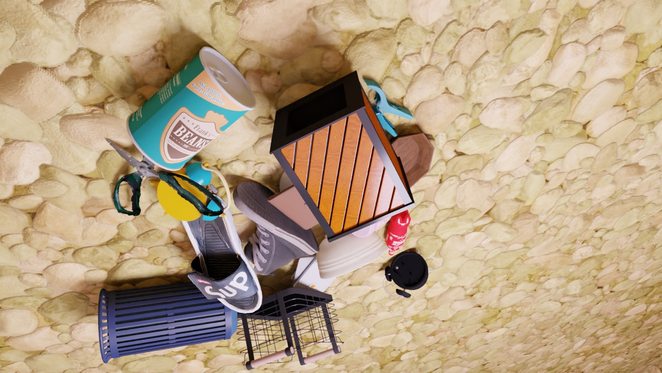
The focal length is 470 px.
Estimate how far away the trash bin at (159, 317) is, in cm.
95.3
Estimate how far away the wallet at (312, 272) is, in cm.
105.6
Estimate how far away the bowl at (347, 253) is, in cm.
96.3
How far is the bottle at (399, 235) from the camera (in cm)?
103.2
